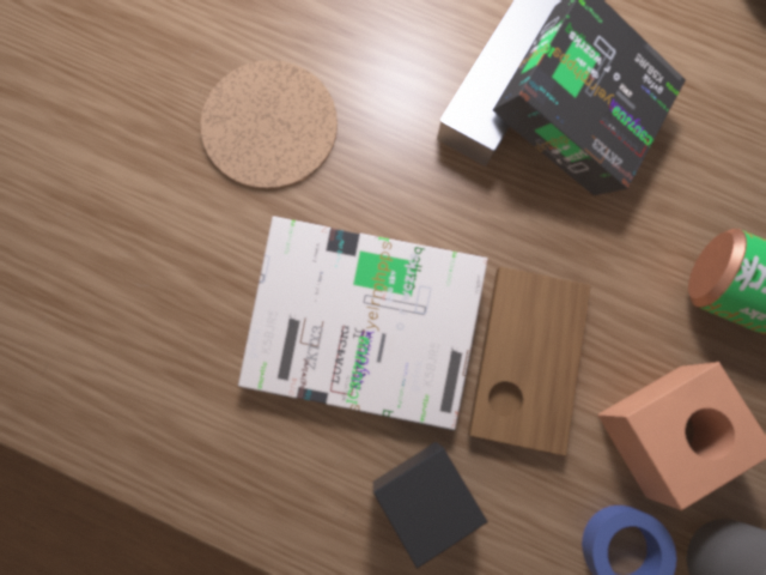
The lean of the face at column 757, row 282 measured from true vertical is 69°.
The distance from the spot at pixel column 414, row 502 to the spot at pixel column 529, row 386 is 10.4 cm.
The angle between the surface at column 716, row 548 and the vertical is 0°.
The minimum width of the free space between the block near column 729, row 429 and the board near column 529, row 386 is 1.9 cm.
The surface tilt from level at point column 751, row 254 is 10°.
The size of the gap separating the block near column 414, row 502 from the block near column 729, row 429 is 9.7 cm.
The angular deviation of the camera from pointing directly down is 11°.
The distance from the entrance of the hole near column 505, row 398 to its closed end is 0.8 cm.
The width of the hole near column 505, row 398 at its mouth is 2.2 cm.
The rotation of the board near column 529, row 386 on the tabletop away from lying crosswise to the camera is 78°.
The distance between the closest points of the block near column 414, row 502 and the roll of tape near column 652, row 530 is 6.8 cm.
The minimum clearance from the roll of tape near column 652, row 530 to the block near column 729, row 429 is 1.0 cm.
